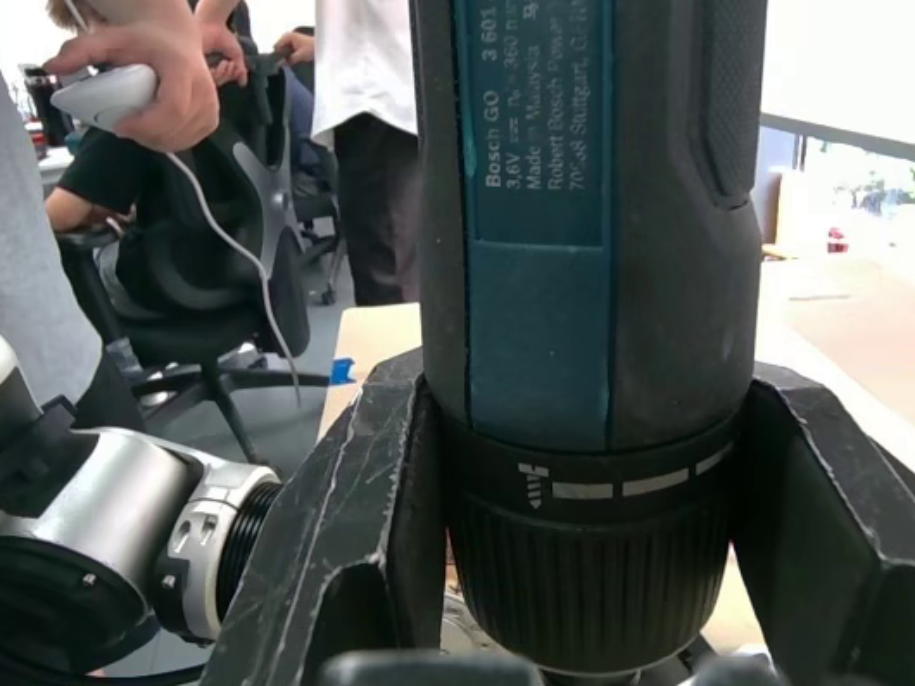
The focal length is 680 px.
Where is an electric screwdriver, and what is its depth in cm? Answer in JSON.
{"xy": [589, 12], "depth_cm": 5.8}
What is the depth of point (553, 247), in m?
0.064
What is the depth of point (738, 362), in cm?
7.2
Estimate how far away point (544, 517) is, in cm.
7.3
